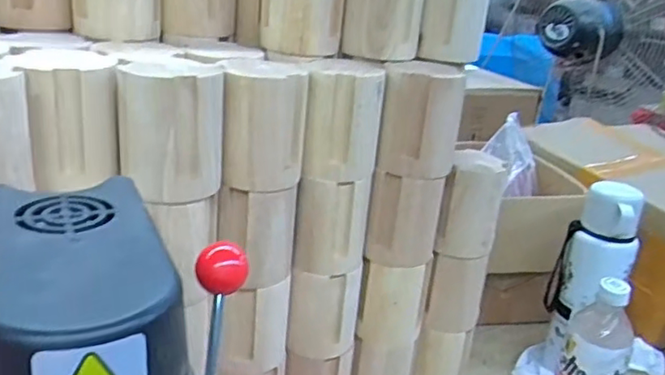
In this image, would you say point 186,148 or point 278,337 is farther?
point 278,337

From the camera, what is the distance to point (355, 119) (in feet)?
1.752

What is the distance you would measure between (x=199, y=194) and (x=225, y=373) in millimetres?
202

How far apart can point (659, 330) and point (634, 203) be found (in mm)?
256

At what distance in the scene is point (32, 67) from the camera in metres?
0.427

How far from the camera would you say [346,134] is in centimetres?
53.9

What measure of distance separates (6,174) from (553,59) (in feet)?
4.548

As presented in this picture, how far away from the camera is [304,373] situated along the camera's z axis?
63.0 cm

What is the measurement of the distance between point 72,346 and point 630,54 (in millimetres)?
1523

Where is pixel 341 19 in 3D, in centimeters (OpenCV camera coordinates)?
(0.9, -16.6, 59.4)

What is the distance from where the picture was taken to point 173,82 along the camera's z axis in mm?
437

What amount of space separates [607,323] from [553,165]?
0.309 meters

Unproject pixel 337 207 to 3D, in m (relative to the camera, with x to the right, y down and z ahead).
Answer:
(0.005, 0.019, 0.562)

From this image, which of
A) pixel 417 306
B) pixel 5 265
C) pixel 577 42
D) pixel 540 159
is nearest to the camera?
pixel 5 265

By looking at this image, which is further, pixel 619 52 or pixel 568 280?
pixel 619 52

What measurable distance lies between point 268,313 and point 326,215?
0.363 feet

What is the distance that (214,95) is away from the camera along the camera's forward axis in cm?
46.2

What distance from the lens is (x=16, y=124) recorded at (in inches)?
15.72

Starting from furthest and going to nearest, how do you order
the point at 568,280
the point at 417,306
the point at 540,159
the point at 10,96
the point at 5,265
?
1. the point at 540,159
2. the point at 568,280
3. the point at 417,306
4. the point at 10,96
5. the point at 5,265

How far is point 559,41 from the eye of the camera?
1.381 m

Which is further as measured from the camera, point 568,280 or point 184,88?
point 568,280

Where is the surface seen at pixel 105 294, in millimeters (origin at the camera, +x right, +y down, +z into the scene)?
(-87, 41, 230)

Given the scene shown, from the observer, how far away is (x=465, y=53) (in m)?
0.624
